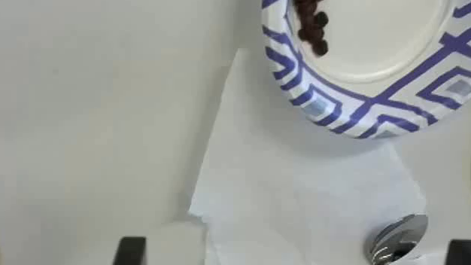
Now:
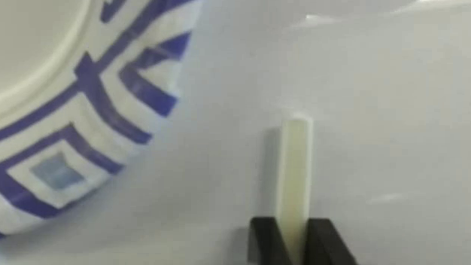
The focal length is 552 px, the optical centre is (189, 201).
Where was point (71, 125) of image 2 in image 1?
[457, 67]
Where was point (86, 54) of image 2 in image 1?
[445, 33]
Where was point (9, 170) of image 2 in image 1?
[432, 92]
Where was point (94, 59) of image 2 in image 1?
[454, 35]
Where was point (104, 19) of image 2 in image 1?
[457, 16]
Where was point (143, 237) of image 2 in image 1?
[451, 118]
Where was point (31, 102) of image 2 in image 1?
[417, 60]
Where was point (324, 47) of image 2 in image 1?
out of view
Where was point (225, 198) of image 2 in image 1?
out of view
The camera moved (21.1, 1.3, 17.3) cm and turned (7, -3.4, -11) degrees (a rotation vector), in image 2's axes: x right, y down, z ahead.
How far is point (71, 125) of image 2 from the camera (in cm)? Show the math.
Match in image 1: (457, 67)
Lens distortion: small
With the camera's turn undone = (457, 67) rotated by (-7, 3.4, 11) degrees = (509, 190)
Disparity in x = 509 - 71 = 438 px
Pixels from centre = 509 - 189 = 320 px
Depth = (focal length * move right - pixels from centre * move ahead) / disparity = (552 * 21.1 - 320 * 17.3) / 438 = (11647.2 - 5536) / 438 = 6111.2 / 438 = 14.0 cm
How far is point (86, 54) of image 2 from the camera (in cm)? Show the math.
Match in image 1: (445, 33)
Lens distortion: small
With the camera's turn undone = (445, 33) rotated by (-7, 3.4, 11) degrees = (501, 155)
Disparity in x = 501 - 86 = 415 px
Pixels from centre = 501 - 189 = 312 px
Depth = (focal length * move right - pixels from centre * move ahead) / disparity = (552 * 21.1 - 312 * 17.3) / 415 = (11647.2 - 5397.6) / 415 = 6249.6 / 415 = 15.1 cm
